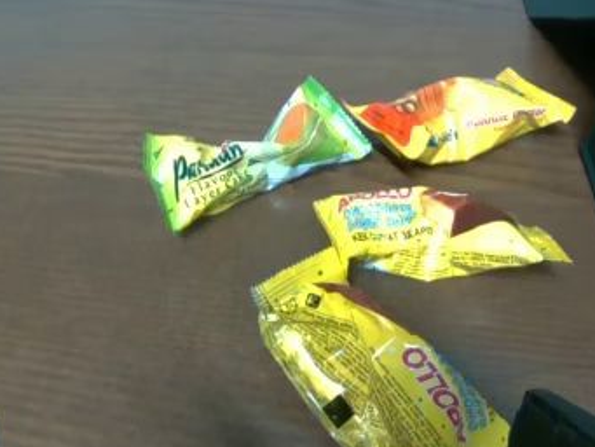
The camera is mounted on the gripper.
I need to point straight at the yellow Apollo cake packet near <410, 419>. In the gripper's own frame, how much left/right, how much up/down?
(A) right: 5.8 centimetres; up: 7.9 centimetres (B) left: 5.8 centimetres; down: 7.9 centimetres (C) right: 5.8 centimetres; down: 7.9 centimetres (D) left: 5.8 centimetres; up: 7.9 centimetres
C
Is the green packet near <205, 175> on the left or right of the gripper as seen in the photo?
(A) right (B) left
B
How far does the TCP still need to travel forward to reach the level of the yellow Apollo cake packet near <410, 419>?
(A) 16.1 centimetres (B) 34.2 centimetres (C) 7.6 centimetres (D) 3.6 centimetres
C
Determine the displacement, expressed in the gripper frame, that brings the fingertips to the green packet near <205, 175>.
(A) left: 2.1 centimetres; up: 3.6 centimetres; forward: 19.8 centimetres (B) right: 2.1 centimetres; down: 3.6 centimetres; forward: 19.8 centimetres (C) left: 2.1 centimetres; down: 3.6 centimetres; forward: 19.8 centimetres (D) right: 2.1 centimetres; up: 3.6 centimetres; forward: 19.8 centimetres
C
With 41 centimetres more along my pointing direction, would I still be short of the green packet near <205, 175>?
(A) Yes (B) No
B
